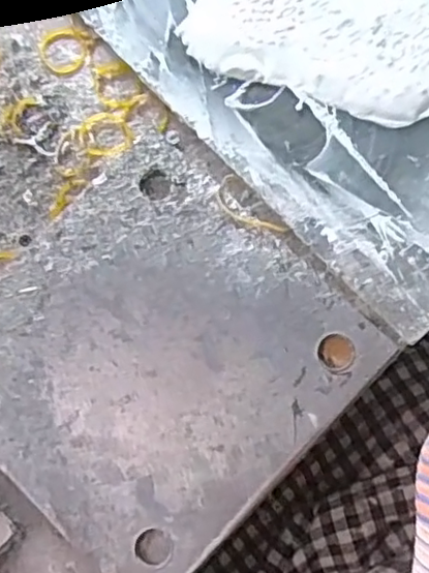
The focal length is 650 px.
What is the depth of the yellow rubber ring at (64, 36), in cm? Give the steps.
Edges: (39, 50), (90, 50)
Real span ≈ 3.1 cm
Span in the image = 90 - 39 = 51 px
Distance = focal length * real span / span in the image = 650 * 3.1 / 51 = 39.5 cm
